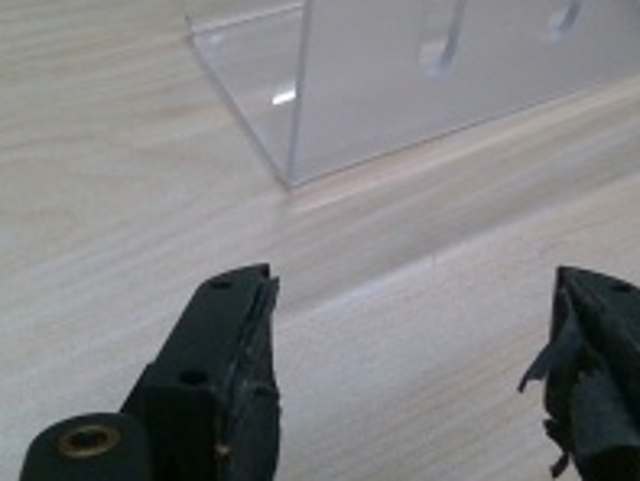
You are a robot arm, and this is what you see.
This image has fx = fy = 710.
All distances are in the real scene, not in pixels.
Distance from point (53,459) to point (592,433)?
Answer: Best guess: 2.3 in.
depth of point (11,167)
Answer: That's 7.0 in.
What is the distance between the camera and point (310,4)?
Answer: Maybe 5.3 in.
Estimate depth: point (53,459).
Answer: It's about 2.6 in away.
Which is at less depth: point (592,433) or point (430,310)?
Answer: That would be point (592,433).
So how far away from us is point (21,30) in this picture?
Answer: Looks like 8.2 in.
